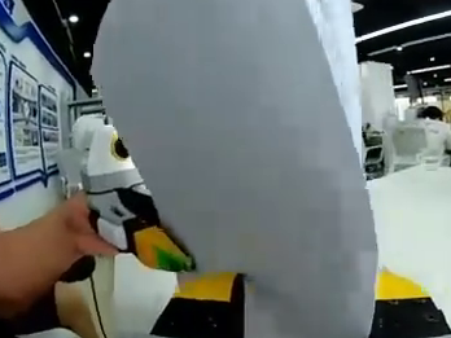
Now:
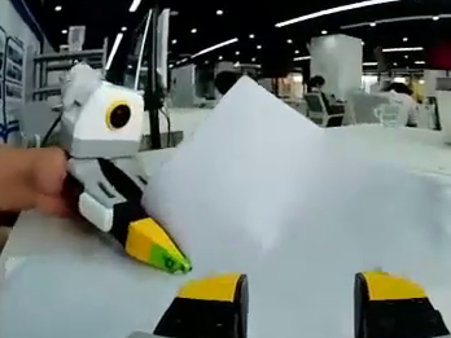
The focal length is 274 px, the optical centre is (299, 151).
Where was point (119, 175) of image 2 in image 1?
moved
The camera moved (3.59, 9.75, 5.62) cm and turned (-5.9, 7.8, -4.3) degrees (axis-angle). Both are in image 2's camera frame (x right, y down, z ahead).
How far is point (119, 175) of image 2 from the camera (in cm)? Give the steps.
Same point in image 1: it moved, so can't triangulate
Estimated depth ≈ 19.9 cm
